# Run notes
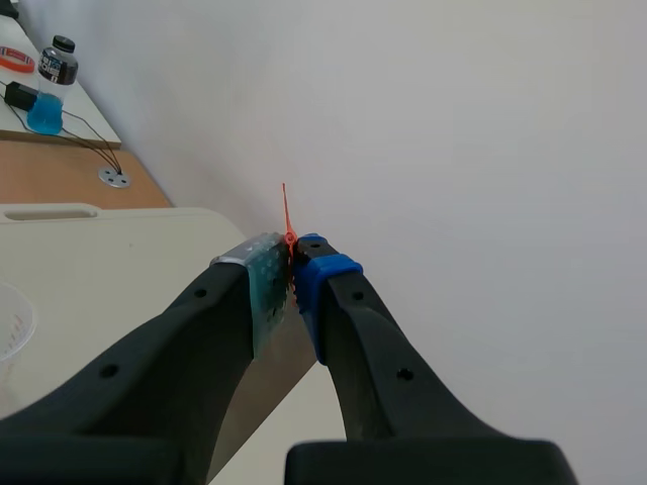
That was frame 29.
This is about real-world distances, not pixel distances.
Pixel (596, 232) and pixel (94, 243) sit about 0.655 m from each other.
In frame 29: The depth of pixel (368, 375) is 0.066 m.
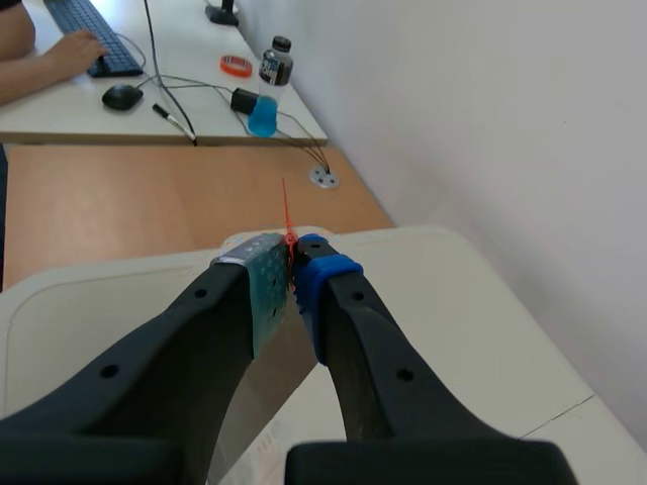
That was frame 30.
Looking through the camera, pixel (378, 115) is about 0.890 m away.
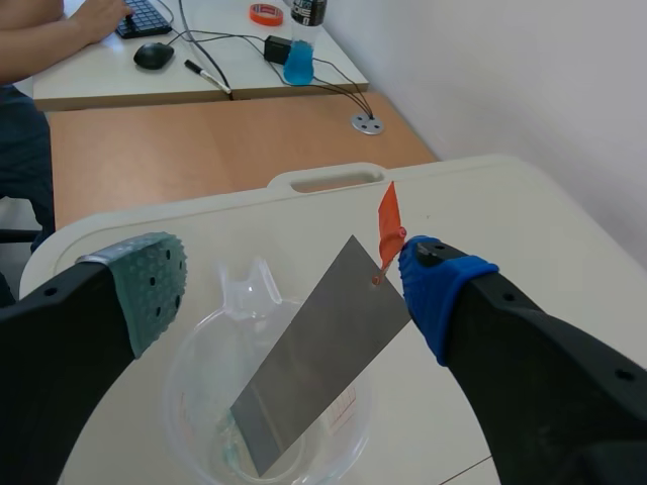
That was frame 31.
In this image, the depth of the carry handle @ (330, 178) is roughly 0.427 m.
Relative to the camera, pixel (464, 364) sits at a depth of 0.101 m.
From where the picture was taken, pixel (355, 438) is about 0.259 m away.
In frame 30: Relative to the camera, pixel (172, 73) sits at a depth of 1.010 m.
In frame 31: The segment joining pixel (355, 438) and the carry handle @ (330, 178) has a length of 0.259 m.
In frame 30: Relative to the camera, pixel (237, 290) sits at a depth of 0.096 m.
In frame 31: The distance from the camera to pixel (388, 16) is 0.873 m.
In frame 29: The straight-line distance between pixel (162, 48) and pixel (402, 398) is 1.097 m.
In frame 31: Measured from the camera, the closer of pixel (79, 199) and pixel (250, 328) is pixel (250, 328).
